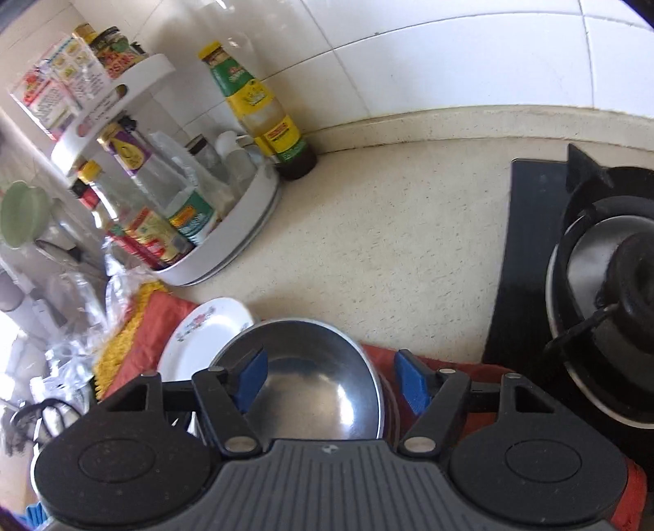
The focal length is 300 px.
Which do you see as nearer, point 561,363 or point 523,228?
point 561,363

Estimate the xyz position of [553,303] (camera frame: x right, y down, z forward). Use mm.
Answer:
(168, 16, 184)

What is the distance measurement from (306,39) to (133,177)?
11.55 inches

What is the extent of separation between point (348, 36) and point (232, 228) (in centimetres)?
30.9

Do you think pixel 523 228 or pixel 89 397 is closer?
pixel 523 228

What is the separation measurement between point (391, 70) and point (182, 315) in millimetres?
448

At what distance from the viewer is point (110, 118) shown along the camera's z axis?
0.26m

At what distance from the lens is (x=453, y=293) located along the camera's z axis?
24.6 cm

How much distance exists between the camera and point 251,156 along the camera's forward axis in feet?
1.59

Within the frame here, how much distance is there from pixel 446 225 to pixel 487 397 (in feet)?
0.77

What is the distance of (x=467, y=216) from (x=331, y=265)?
0.15 m

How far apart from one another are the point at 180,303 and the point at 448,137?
1.498 ft

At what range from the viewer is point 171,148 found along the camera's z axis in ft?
1.12

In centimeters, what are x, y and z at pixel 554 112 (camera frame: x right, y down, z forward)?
(26.7, -20.1, 24.5)

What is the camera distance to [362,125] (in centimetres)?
40.9

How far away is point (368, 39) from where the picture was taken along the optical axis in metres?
0.29

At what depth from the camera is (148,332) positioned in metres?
0.42

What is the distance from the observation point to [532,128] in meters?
0.28

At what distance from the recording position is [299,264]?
36.2cm

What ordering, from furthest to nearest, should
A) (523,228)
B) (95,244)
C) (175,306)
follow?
(95,244), (175,306), (523,228)

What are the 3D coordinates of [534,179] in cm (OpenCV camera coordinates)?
(21.6, -10.8, 25.5)

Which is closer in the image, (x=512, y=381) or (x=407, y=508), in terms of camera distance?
(x=407, y=508)

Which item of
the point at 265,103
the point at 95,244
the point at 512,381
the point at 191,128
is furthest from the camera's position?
the point at 191,128
